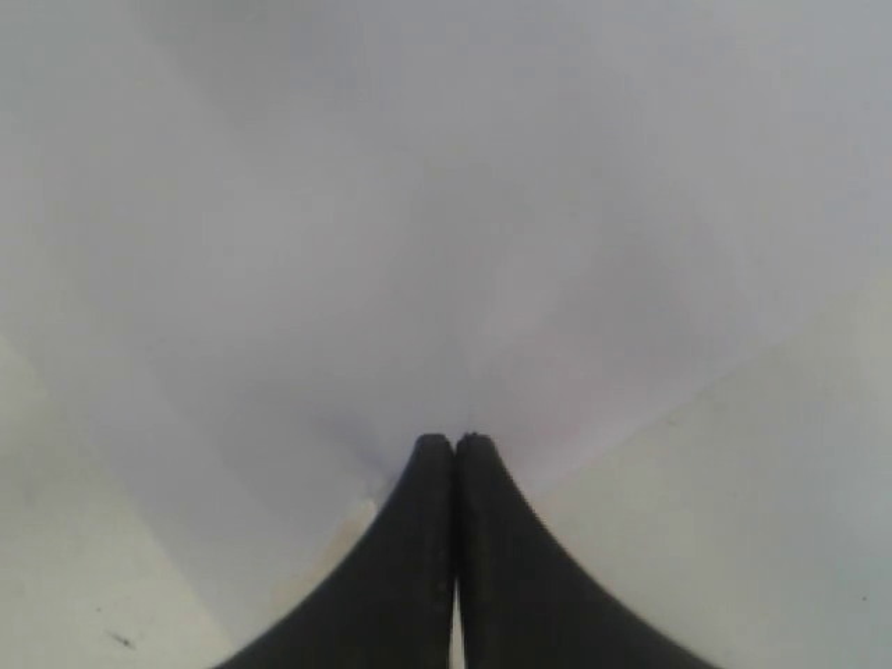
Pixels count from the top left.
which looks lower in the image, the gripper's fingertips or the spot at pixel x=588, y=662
The spot at pixel x=588, y=662.
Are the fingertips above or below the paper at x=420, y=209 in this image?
Below.
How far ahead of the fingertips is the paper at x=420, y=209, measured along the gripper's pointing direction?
Roughly 2.5 centimetres.
